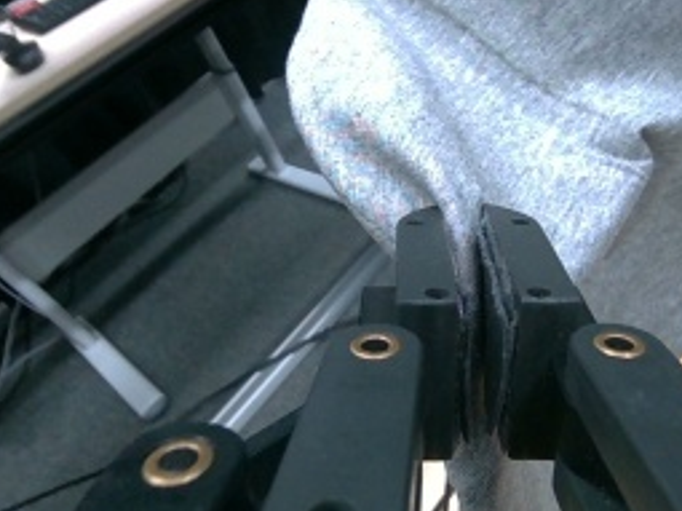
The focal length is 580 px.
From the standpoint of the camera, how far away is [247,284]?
1.629 metres

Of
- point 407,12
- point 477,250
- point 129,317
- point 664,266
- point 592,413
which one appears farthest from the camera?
point 129,317

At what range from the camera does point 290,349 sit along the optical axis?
1.402 m

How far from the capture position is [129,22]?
40.83 inches

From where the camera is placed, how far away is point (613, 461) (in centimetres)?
5.9

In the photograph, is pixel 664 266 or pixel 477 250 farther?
pixel 664 266

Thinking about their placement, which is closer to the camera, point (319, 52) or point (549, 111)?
point (319, 52)

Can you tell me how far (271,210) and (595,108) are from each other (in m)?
1.715

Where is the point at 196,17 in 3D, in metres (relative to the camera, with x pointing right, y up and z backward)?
(-0.249, 0.419, -1.071)

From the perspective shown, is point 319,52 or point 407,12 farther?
point 407,12

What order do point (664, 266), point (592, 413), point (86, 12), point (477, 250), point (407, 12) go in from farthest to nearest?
point (86, 12)
point (664, 266)
point (407, 12)
point (477, 250)
point (592, 413)

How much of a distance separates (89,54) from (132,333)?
2.805 feet

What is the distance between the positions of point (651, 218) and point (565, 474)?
11.0 cm

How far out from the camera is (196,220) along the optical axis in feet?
6.351

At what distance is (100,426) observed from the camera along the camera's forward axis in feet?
4.782

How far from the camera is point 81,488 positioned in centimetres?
134.4

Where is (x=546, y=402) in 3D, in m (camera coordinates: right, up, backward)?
(0.030, -0.022, -0.082)

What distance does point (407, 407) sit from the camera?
0.208ft

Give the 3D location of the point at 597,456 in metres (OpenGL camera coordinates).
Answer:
(0.031, -0.025, -0.067)

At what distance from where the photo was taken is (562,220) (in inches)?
4.90

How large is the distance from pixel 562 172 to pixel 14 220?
5.327 ft

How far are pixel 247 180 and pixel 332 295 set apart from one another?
68.0 cm

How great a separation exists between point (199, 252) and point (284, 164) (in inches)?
14.95
